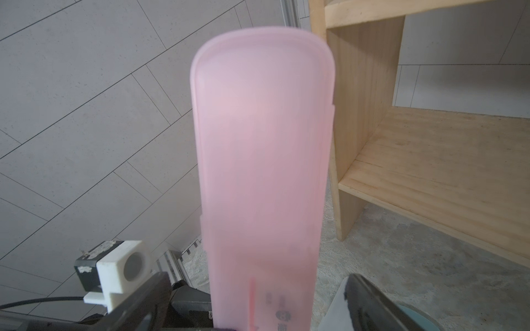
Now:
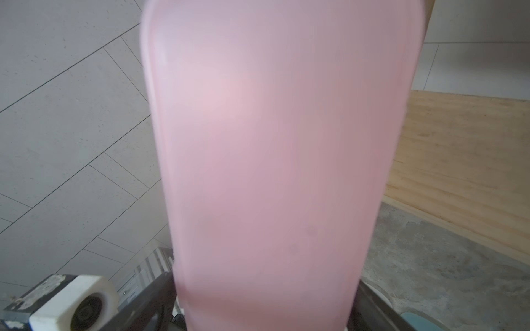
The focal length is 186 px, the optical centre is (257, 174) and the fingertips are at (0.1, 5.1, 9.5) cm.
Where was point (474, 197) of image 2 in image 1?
[438, 194]
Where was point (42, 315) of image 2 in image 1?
[105, 261]
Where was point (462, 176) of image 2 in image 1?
[429, 177]
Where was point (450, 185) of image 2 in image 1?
[419, 185]
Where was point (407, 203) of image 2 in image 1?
[383, 200]
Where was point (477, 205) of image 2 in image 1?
[440, 200]
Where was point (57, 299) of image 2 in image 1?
[113, 253]
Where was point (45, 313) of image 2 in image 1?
[107, 260]
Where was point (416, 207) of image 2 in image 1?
[390, 203]
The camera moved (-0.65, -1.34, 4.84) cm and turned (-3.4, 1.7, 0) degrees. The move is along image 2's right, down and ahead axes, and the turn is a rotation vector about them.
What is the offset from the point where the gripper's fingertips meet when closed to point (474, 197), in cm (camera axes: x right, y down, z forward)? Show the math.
Same point in image 1: (438, 194)
Lens distortion: small
Corrected for the turn = (438, 194) rotated by (3.4, -1.7, 0) degrees = (427, 182)
Disparity in x = 427 - 474 = -47 px
Pixels from centre = 427 - 257 = 170 px
Depth = (focal length * move right - pixels from centre * move ahead) / disparity = (186 * (-0.65) - 170 * 4.84) / (-47) = (-120.9 - 822.8) / (-47) = -943.7 / (-47) = 20.1 cm
Right of the camera: about 23.6 cm
Down from the camera: about 2.2 cm
From the fingertips = (right, down, depth) - fingertips = (23.6, 2.2, 20.1) - (0.1, 5.1, 9.5) = (23.5, -2.9, 10.6) cm
Would closing now pinch that exact spot? no
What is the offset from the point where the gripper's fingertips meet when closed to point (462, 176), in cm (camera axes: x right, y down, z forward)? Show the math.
Same point in image 1: (429, 177)
Lens distortion: small
Corrected for the turn = (429, 177) rotated by (3.4, -1.7, 0) degrees = (419, 166)
Disparity in x = 419 - 462 = -43 px
Pixels from centre = 419 - 257 = 162 px
Depth = (focal length * move right - pixels from centre * move ahead) / disparity = (186 * (-0.65) - 162 * 4.84) / (-43) = (-120.9 - 784.08) / (-43) = -904.98 / (-43) = 21.0 cm
Right of the camera = (x - centre x) * depth / focal length = (462 - 257) * 21.0 / 186 = 23.1 cm
Down from the camera = (y - centre y) * depth / focal length = (176 - 174) * 21.0 / 186 = 0.2 cm
From the fingertips = (right, down, depth) - fingertips = (23.1, 0.2, 21.0) - (0.1, 5.1, 9.5) = (23.0, -4.9, 11.5) cm
Would closing now pinch that exact spot? no
